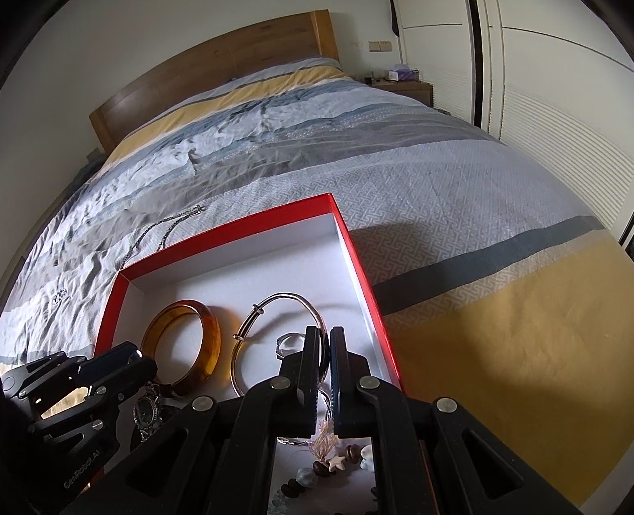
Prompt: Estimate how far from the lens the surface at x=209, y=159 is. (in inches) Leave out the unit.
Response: 16.6

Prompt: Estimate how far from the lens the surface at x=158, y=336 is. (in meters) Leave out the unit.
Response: 0.163

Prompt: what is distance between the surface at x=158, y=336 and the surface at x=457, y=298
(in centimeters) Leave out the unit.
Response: 21.7

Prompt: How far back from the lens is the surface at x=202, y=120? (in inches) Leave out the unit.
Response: 34.9

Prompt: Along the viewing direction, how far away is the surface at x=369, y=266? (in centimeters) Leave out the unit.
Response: 16.5

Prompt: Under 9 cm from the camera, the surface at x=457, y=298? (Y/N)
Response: N

